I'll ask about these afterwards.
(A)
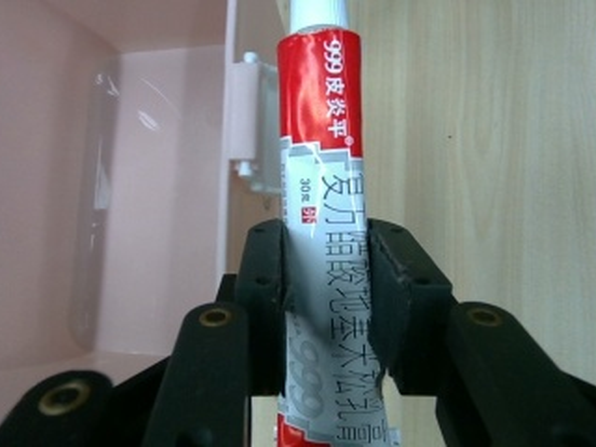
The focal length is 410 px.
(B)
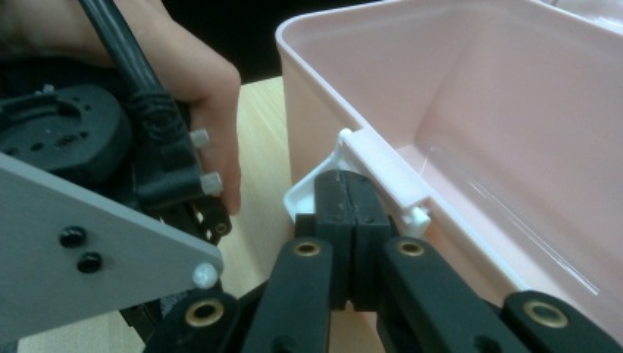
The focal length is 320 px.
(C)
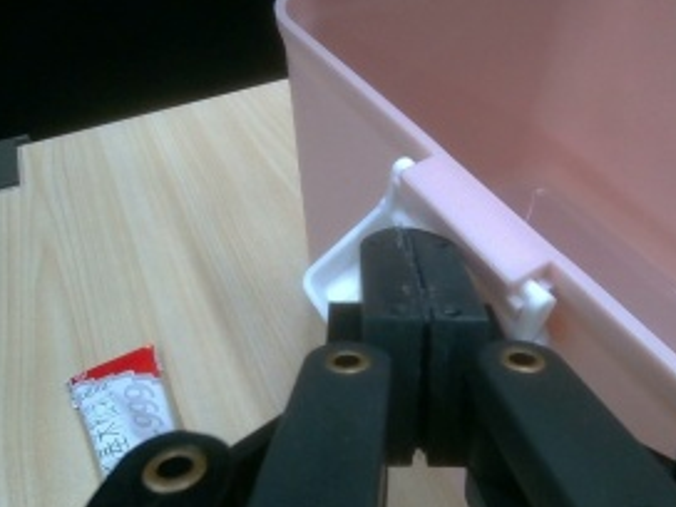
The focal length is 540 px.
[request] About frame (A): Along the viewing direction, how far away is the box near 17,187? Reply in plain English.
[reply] The picture puts the box near 17,187 at a depth of 23.1 cm.
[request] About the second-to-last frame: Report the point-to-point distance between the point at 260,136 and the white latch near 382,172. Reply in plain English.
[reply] distance from the point at 260,136 to the white latch near 382,172 is roughly 21.5 cm
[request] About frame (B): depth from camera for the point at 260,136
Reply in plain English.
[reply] The range from the camera to the point at 260,136 is 29.3 cm.
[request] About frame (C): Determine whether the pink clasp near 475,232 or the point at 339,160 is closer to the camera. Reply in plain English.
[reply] The pink clasp near 475,232 and the point at 339,160 differ in depth, and the closer of them is the pink clasp near 475,232.
